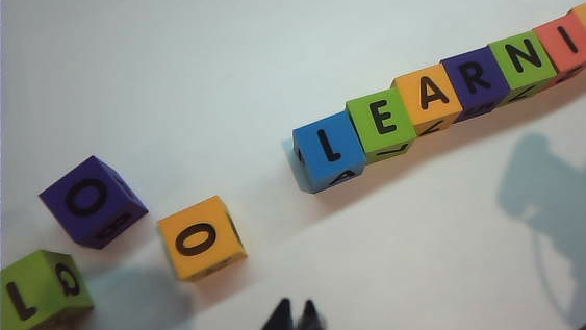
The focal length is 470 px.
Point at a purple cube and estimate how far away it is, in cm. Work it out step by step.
Location: (91, 201)
Edge pixels: (69, 172), (118, 234)
Size in pixels = √((118 − 69)² + (234 − 172)²) = 79 px
True size ≈ 6.6 cm
Distance = focal length × true size ÷ size in pixels = 470 × 6.6 ÷ 79 = 39.3 cm
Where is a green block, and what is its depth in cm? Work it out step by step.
Location: (380, 118)
Edge pixels: (371, 95), (394, 155)
Size in pixels = √((394 − 371)² + (155 − 95)²) = 64 px
True size ≈ 6.1 cm
Distance = focal length × true size ÷ size in pixels = 470 × 6.1 ÷ 64 = 44.8 cm
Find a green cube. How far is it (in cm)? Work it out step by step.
Location: (521, 55)
Edge pixels: (511, 37), (529, 96)
Size in pixels = √((529 − 511)² + (96 − 37)²) = 62 px
True size ≈ 6.2 cm
Distance = focal length × true size ÷ size in pixels = 470 × 6.2 ÷ 62 = 47.0 cm
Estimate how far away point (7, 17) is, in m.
0.477
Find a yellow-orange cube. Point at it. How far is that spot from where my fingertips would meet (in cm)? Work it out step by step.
Where the fingertips would meet: at (295, 318), depth ≈ 9.5 cm
Yellow-orange cube: at (200, 234), depth ≈ 37.3 cm
Ahead = object depth − fingertip depth = 37.3 − 9.5 = 27.8 cm
Right of the fingertips ≈ -10.2 cm
Down from the fingertips ≈ 4.5 cm
Distance = √(ahead² + right² + down²) = √(27.8² + (-10.2)² + 4.5²) = 30.0 cm
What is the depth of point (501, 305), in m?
0.420
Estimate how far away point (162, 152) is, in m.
0.444
